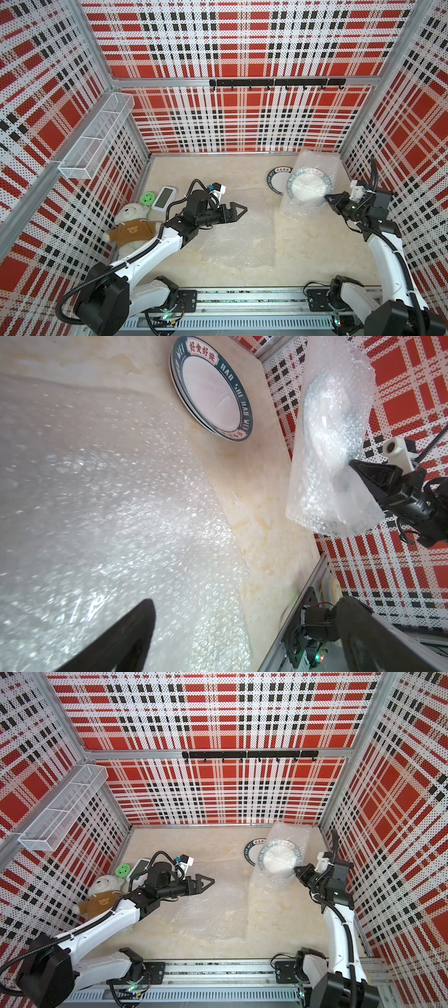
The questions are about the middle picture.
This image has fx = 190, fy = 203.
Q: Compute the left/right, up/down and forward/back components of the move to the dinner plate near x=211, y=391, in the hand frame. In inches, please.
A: Estimate: 2.9 in to the left, 4.1 in up and 15.8 in forward.
